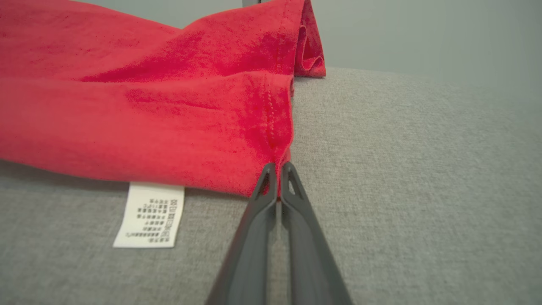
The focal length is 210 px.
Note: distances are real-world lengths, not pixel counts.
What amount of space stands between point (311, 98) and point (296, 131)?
0.165 feet

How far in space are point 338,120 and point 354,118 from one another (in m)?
0.014

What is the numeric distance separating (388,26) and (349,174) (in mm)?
505

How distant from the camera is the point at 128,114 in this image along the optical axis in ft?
0.394

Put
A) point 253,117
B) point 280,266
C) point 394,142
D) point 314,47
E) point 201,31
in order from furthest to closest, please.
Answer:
point 314,47
point 201,31
point 394,142
point 253,117
point 280,266

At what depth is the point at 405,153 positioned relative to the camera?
14.1cm

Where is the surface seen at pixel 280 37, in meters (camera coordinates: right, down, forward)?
(0.008, -0.097, 0.174)

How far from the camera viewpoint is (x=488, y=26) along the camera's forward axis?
433 mm

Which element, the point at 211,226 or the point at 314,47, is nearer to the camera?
the point at 211,226

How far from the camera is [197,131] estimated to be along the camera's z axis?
0.395ft

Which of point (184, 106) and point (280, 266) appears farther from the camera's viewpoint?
point (184, 106)

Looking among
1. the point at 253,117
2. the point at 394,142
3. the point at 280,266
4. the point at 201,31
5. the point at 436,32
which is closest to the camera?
the point at 280,266

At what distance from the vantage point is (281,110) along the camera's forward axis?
12.1 centimetres

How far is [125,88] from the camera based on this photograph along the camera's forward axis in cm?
13.1

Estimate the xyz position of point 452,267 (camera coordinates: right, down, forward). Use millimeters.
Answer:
(84, 54, 93)

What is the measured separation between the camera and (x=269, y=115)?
12.2 cm

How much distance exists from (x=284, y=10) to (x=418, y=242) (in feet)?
0.626

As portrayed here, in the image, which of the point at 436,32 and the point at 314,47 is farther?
the point at 436,32

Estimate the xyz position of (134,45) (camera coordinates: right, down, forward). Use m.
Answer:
(-0.124, -0.097, 0.184)

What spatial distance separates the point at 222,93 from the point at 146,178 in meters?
0.067

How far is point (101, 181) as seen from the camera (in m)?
0.109

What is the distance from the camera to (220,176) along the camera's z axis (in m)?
0.105

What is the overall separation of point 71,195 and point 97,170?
0.86 inches
